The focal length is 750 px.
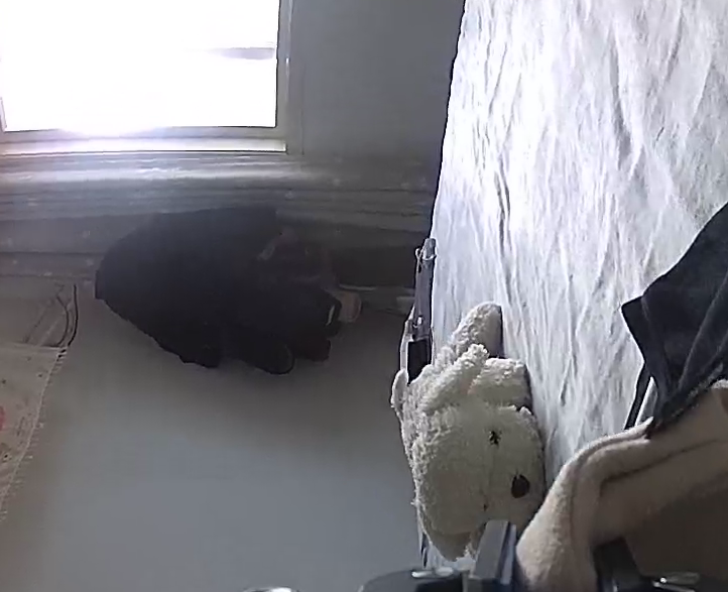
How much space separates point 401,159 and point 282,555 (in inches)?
57.64

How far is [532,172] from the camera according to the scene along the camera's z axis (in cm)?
70.5

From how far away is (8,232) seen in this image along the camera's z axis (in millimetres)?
2900

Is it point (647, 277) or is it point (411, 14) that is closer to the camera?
point (647, 277)

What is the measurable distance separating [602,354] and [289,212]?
7.853ft

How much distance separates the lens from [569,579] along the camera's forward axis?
4.49 inches

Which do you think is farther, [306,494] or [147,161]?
[147,161]

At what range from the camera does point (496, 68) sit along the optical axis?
961 millimetres

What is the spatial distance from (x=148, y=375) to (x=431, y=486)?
232.4cm

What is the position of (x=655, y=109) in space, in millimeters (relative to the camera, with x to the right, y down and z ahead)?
(158, -107, 387)

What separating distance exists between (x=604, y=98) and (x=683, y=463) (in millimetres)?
412

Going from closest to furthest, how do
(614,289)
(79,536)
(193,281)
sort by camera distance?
(614,289) → (79,536) → (193,281)

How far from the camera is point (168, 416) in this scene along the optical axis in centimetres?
263.6

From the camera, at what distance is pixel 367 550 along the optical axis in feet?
7.415

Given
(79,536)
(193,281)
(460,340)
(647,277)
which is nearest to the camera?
(647,277)

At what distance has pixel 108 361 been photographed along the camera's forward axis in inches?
110.10

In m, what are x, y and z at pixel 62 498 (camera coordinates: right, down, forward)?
(-1.037, 0.634, 2.301)

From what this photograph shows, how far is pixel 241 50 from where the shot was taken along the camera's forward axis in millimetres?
2711

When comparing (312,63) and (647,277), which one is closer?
(647,277)

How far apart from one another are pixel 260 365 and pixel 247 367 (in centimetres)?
9.1

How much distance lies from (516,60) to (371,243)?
2.052 m

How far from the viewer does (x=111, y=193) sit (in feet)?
9.055

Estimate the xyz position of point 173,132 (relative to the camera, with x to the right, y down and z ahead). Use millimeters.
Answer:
(-775, -645, 2884)
